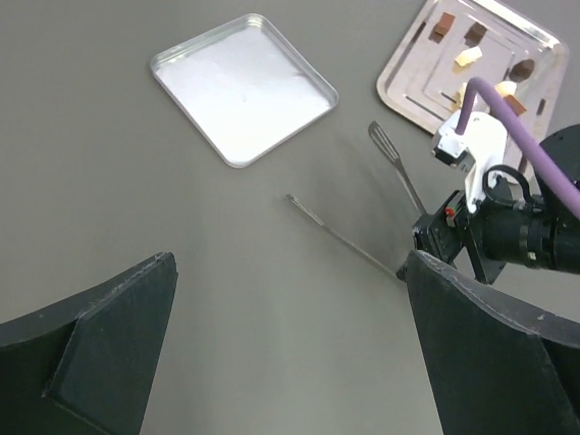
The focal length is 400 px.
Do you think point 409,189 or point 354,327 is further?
point 409,189

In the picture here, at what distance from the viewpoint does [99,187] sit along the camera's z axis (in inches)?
17.01

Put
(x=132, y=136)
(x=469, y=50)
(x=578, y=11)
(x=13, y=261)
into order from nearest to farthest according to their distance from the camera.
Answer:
(x=13, y=261)
(x=132, y=136)
(x=469, y=50)
(x=578, y=11)

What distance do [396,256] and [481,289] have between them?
0.386 metres

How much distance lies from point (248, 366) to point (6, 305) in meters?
0.238

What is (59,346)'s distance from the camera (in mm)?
76

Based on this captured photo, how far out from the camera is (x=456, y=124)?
1.078ft

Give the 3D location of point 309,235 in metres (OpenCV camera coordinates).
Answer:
(0.022, 0.021, 0.465)

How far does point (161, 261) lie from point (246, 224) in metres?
0.320

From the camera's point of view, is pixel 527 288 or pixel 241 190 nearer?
pixel 241 190

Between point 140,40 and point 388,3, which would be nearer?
point 140,40

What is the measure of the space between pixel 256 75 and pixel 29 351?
1.668 feet

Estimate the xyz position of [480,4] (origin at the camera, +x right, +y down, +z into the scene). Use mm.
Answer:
(336, -375, 690)

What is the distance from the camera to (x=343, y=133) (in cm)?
52.7

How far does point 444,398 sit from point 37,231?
0.421 m

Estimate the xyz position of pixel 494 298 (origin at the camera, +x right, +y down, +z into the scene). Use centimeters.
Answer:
(4.9, 2.0, 9.6)

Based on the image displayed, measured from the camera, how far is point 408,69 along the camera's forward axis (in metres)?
0.594

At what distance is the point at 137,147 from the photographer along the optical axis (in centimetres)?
45.7

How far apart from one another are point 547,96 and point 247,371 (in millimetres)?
625

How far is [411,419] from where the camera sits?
16.48 inches

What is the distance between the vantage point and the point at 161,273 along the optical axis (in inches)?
5.24

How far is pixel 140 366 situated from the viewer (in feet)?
0.377

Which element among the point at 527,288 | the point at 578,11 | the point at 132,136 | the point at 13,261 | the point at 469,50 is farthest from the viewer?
the point at 578,11
